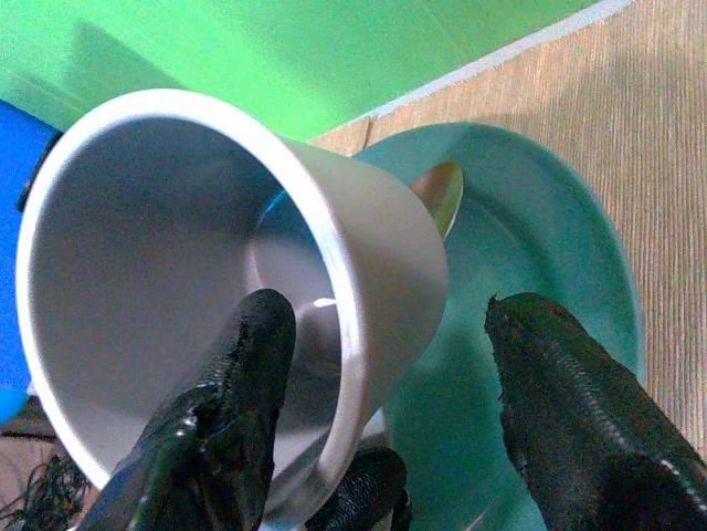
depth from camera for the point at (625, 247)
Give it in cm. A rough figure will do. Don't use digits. sixteen centimetres
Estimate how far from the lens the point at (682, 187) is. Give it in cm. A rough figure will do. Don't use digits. fifteen centimetres
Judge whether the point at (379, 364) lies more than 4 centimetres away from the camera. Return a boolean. true
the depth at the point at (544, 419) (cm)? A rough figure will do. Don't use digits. seven centimetres
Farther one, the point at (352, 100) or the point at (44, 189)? the point at (352, 100)
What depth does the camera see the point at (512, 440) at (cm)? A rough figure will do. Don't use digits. nine centimetres
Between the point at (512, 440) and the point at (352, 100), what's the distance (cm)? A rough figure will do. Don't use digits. twenty-six centimetres
